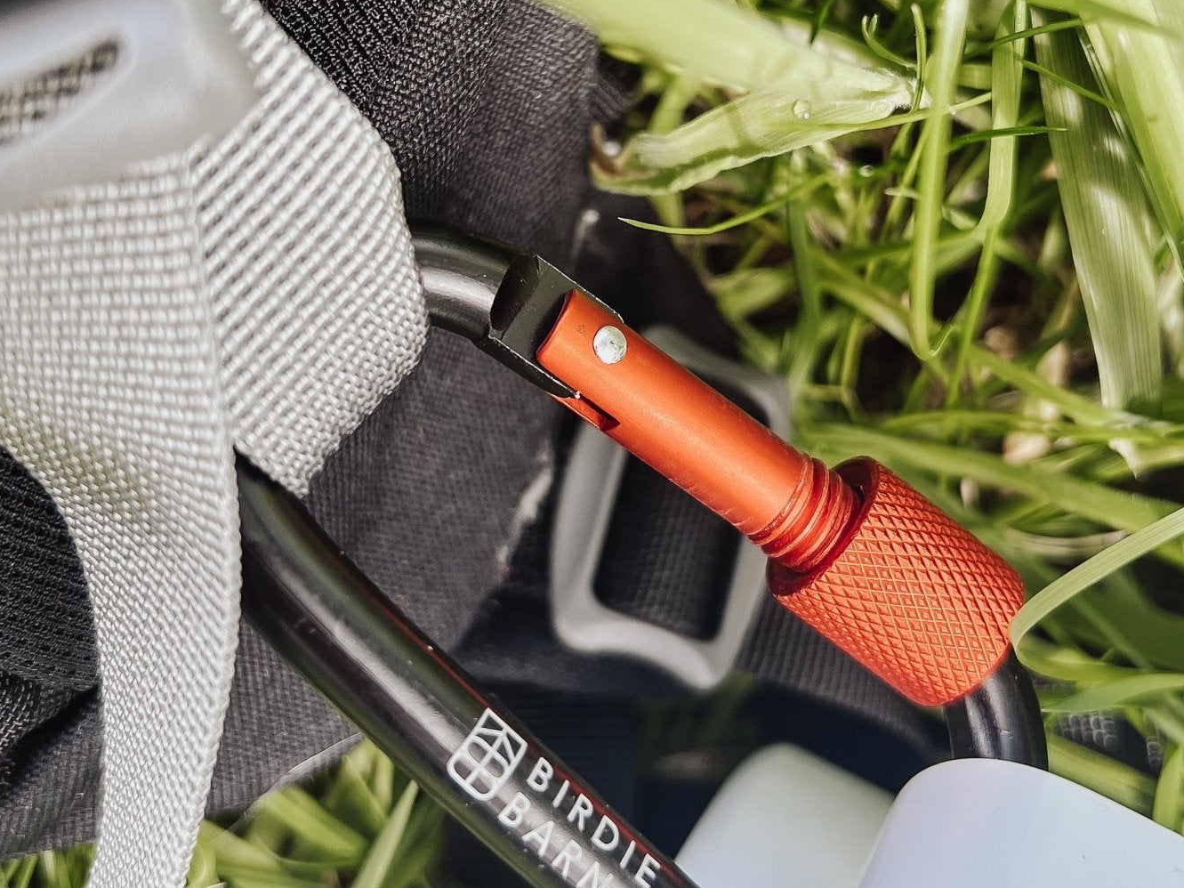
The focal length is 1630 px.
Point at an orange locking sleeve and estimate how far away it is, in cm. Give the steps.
Position in the image: (803, 515)
Edges: (553, 326), (1000, 663)
Size in the image = sqrt((1000 - 553)**2 + (663 - 326)**2) = 560 px
Real size ~ 4.7 cm
Distance from the camera = focal length * real size / size in the image = 1630 * 4.7 / 560 = 13.7 cm
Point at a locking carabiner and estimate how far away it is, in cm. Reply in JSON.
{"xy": [545, 791], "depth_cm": 12.8}
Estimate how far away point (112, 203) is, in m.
0.100
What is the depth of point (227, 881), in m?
0.191
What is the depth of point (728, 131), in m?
0.146
